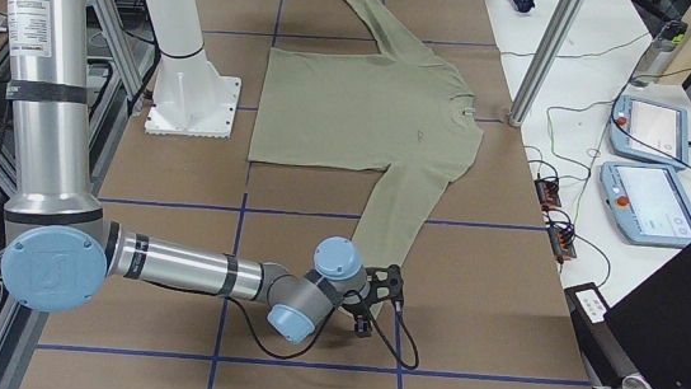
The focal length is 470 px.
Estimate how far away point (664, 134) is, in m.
1.541
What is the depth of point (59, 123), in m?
0.574
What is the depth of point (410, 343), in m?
1.037
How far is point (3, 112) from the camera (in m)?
0.578
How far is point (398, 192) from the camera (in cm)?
128.9
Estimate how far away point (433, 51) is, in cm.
166.1
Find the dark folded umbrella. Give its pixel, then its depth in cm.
(522, 1), 196.8 cm
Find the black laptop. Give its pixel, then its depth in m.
(664, 327), 0.859 m
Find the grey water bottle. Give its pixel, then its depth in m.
(668, 42), 1.565 m
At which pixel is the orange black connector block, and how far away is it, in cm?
(549, 195), 137.5 cm
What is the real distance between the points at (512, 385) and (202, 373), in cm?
65.7
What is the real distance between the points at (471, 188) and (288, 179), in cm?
50.9
